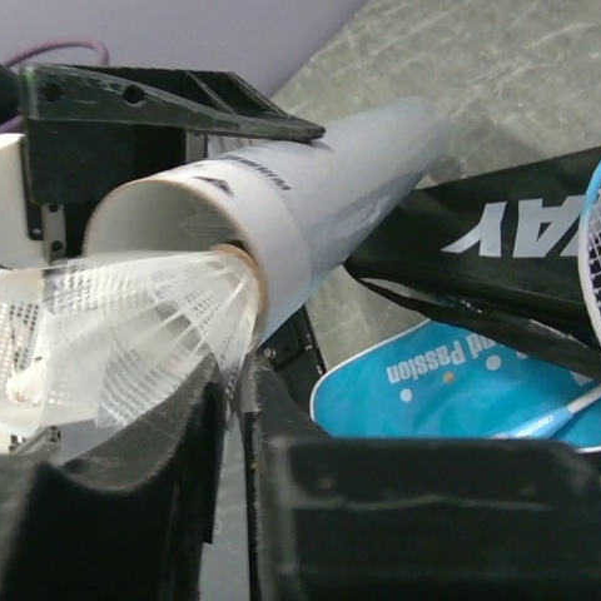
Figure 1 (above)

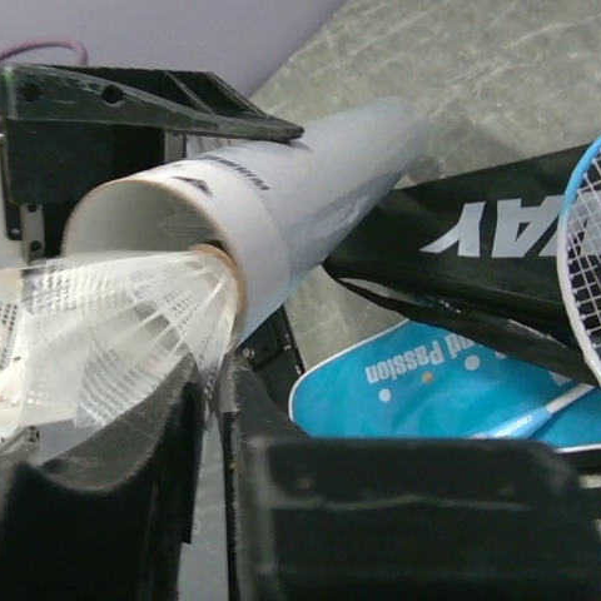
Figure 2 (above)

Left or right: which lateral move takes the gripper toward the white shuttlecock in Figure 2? left
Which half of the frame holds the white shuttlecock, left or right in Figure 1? left
